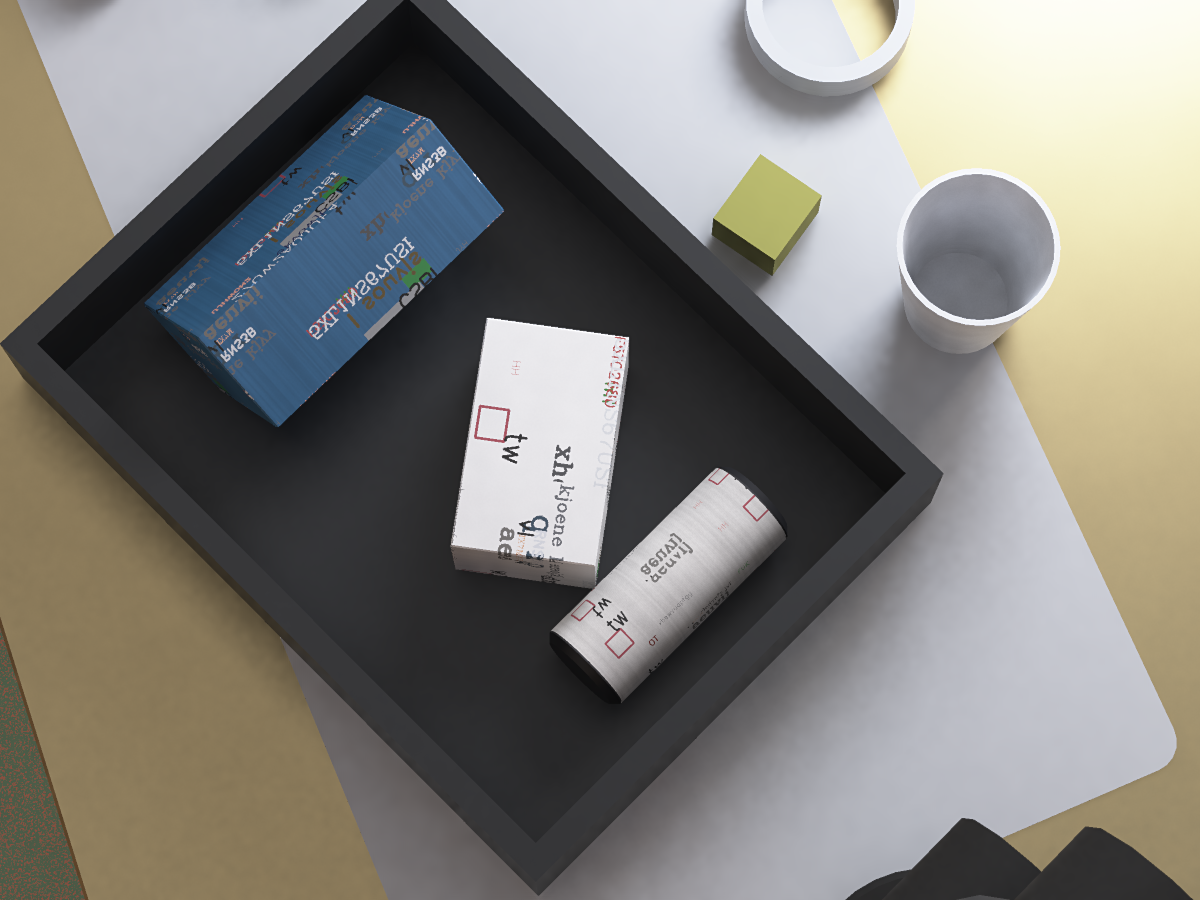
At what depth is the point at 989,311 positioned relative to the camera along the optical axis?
6.194 ft

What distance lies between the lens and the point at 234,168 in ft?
6.058

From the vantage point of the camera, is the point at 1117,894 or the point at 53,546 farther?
the point at 53,546

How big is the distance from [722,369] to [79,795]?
416 mm

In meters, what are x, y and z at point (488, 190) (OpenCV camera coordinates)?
(-0.062, -0.144, 1.905)

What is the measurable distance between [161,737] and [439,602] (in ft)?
0.541

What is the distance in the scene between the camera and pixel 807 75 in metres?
1.897

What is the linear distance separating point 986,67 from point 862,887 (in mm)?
468

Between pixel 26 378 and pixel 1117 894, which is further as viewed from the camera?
pixel 26 378

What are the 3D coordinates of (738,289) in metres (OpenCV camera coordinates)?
(0.073, -0.085, 1.817)

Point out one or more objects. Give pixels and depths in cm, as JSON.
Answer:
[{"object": "box", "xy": [540, 453], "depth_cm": 180.5}, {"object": "block", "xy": [766, 214], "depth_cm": 187.1}]

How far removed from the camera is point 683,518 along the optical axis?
71.48 inches

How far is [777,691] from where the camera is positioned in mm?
1845

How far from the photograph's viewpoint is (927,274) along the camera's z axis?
1.893m

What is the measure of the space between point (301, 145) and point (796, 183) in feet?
0.903

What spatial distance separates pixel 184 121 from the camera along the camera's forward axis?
1.917 metres

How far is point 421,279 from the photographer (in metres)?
1.813
